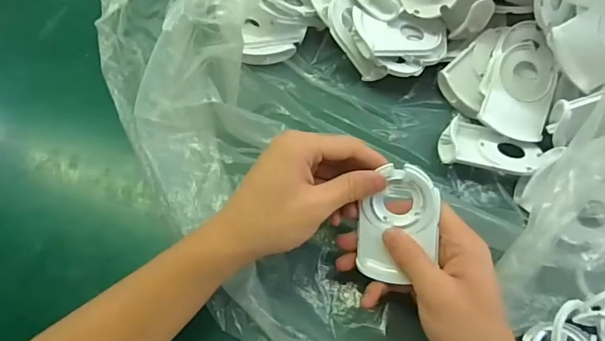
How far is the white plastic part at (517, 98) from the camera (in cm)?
38.6
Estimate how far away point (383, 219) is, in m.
0.317
